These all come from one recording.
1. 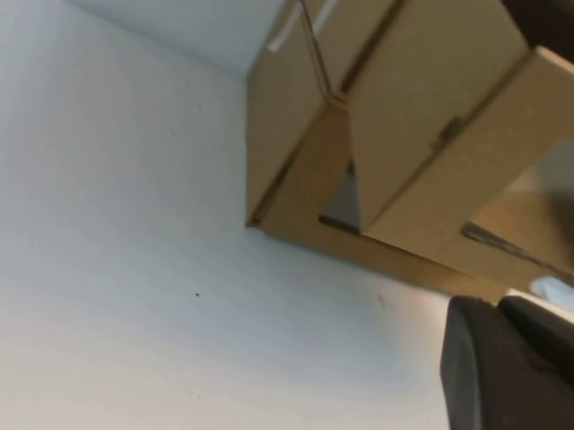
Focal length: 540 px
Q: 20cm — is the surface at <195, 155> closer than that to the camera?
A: Nope.
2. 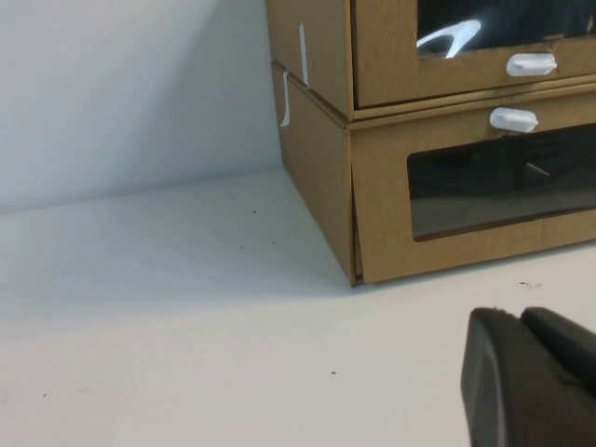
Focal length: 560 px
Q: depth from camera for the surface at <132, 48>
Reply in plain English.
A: Somewhere near 62.1cm.
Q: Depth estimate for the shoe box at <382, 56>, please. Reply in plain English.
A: That's 36.4cm.
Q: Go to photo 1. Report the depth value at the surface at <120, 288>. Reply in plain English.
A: 35.9cm or so.
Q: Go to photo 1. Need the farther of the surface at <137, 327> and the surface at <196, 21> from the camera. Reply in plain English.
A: The surface at <196, 21> is the more distant one.
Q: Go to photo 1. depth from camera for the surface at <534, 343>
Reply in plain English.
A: About 9.6cm.
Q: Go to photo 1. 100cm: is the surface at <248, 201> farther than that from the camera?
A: Nope.
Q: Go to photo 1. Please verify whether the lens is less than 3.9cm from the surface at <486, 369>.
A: Nope.
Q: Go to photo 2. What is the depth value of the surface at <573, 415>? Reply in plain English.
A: Estimated at 7.8cm.
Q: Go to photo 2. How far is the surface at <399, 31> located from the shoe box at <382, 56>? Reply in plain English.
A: Close to 1.8cm.
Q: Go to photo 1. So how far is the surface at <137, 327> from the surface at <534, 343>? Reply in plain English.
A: The distance is about 28.6cm.
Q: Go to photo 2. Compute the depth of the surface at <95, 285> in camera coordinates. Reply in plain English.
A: It's 49.9cm away.
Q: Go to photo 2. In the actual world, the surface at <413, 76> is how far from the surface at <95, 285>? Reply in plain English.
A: It's about 31.9cm.
